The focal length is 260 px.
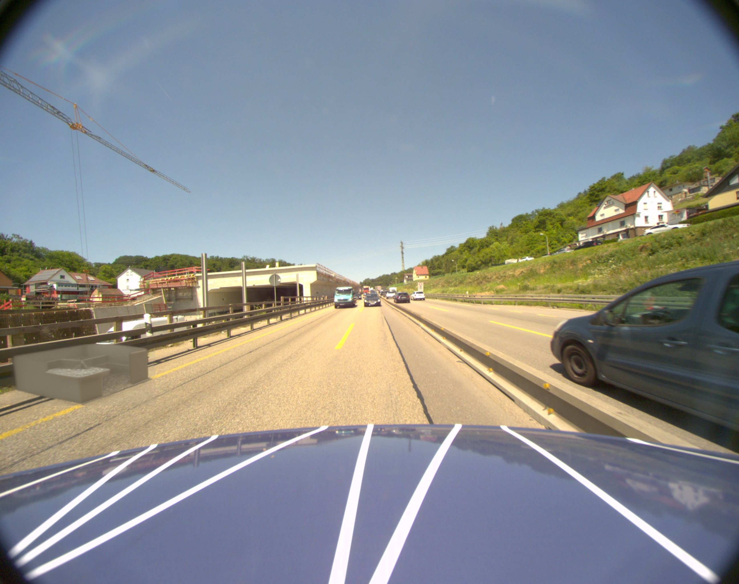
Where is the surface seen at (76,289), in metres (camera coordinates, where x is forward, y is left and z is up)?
(76.37, 86.76, 1.45)

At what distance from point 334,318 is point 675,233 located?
42774mm

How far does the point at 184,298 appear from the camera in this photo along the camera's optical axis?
4119cm

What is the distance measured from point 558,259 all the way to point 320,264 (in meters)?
39.9

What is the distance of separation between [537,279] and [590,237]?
33.4m

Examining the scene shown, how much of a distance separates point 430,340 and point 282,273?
36583 mm

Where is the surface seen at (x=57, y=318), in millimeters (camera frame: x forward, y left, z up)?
(25476, 30815, -2361)

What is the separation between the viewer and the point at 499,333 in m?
9.29

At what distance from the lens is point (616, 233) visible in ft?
184

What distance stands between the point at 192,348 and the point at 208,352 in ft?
1.75

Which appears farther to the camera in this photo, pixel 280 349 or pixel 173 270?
pixel 173 270

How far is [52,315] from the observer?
82.8ft

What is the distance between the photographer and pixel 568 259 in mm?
41355

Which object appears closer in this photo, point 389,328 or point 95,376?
point 95,376

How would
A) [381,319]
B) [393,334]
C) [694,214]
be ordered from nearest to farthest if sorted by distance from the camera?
[393,334] → [381,319] → [694,214]

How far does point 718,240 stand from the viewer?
73.9ft

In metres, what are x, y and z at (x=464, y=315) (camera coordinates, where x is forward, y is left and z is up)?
(16.23, -5.88, -1.27)

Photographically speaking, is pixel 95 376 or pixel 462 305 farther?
pixel 462 305

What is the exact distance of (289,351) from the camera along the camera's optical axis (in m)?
7.81

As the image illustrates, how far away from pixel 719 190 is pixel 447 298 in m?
48.0

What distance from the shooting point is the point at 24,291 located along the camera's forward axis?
69425mm

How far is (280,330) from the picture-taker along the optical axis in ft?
40.9

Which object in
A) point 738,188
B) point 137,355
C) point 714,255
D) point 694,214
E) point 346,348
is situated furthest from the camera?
point 694,214
